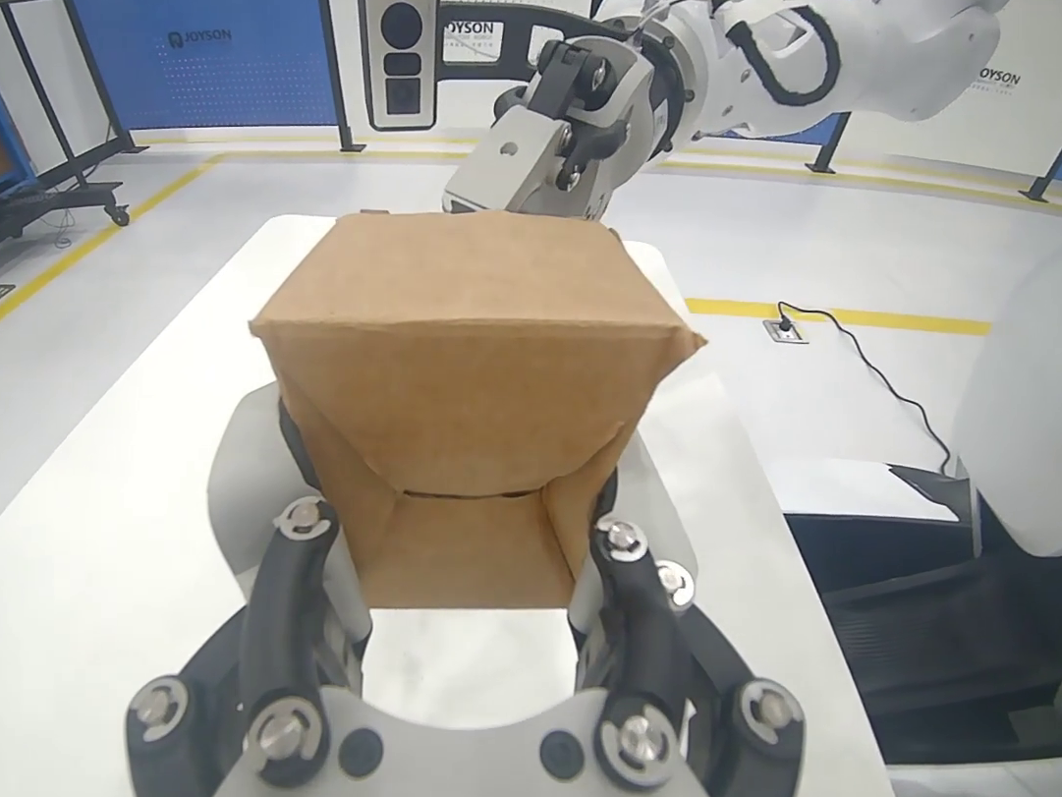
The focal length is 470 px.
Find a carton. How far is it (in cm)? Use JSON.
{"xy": [470, 356], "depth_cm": 8.2}
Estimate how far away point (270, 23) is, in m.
2.489
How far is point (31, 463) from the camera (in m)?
1.158
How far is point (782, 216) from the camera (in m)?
2.225
